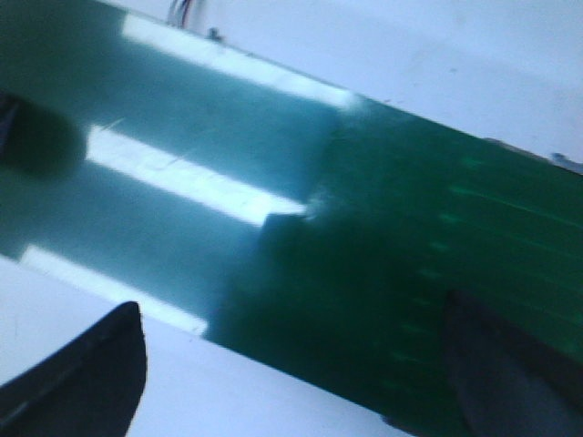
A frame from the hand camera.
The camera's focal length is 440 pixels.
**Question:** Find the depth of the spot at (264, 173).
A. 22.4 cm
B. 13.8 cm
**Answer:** A. 22.4 cm

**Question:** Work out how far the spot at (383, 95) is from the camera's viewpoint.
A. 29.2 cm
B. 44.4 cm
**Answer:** A. 29.2 cm

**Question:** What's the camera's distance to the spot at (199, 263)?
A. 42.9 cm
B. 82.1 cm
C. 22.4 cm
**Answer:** C. 22.4 cm

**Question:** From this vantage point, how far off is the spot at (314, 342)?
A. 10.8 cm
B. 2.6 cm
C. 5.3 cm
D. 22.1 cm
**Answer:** D. 22.1 cm

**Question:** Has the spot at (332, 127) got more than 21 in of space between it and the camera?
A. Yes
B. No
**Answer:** B. No

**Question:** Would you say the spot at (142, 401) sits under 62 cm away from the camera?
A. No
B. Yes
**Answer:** B. Yes

